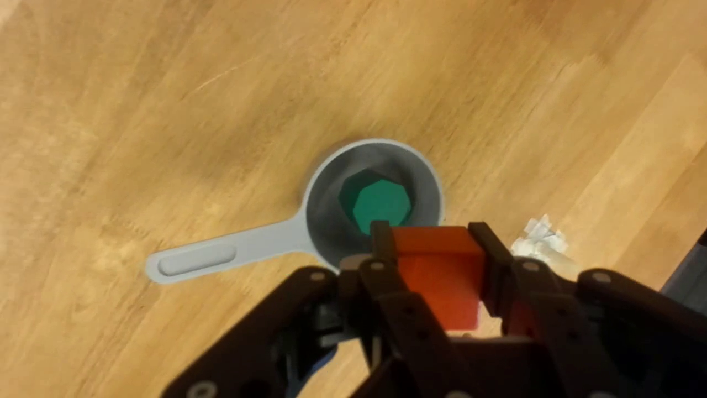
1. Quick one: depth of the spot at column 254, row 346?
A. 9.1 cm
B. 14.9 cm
A. 9.1 cm
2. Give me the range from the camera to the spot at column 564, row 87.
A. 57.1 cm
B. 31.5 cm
B. 31.5 cm
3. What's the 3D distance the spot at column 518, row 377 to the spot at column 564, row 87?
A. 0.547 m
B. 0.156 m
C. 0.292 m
C. 0.292 m
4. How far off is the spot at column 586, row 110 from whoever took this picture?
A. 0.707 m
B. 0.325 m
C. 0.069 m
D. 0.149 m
B. 0.325 m
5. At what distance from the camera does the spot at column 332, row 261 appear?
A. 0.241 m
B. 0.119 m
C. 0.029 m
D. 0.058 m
A. 0.241 m
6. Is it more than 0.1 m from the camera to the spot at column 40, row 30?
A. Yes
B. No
A. Yes
